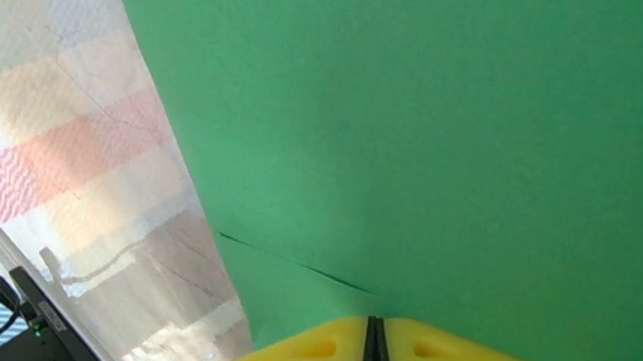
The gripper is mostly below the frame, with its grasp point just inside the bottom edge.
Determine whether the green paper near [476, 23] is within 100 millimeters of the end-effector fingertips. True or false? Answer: True
